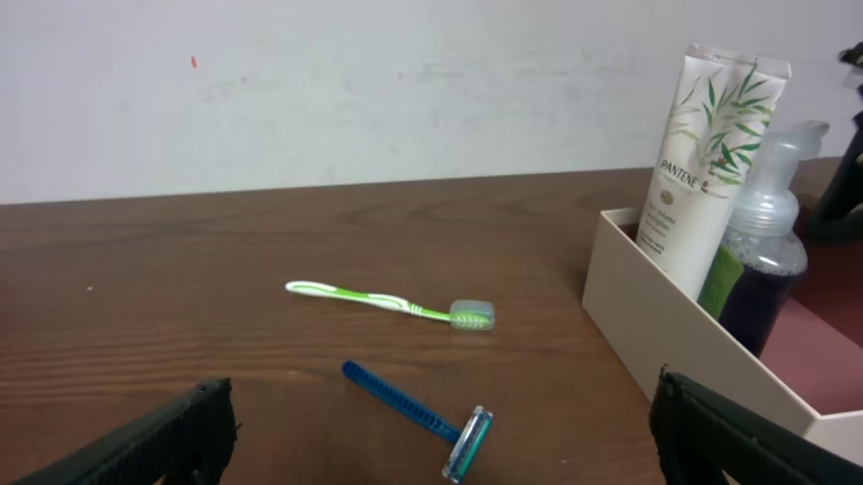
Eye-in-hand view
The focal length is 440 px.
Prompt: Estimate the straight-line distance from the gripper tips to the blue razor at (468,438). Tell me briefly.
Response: Right now, the blue razor at (468,438) is 18.4 cm from the gripper tips.

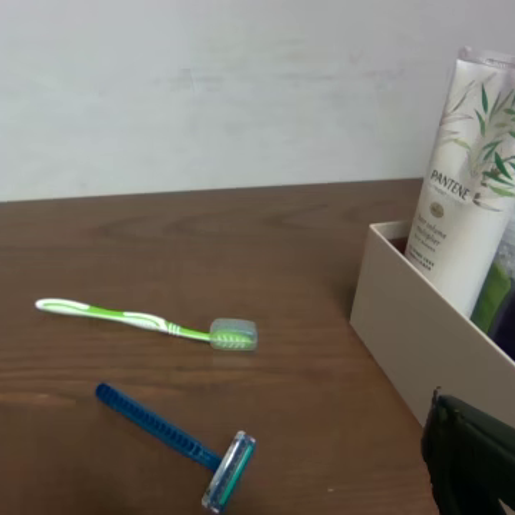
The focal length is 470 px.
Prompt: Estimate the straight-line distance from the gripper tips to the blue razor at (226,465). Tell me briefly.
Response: Right now, the blue razor at (226,465) is 18.4 cm from the gripper tips.

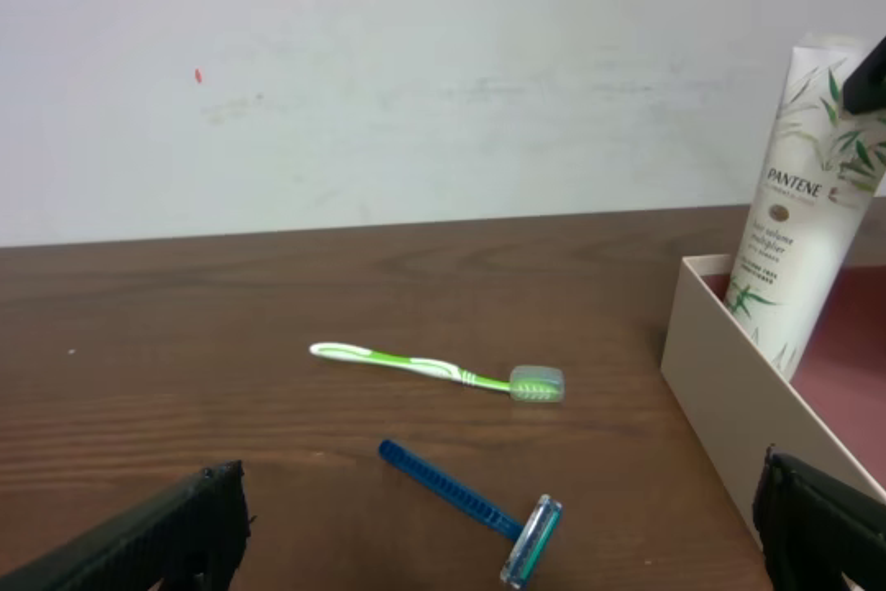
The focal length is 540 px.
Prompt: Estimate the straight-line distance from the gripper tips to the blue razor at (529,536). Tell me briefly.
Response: Right now, the blue razor at (529,536) is 18.4 cm from the gripper tips.

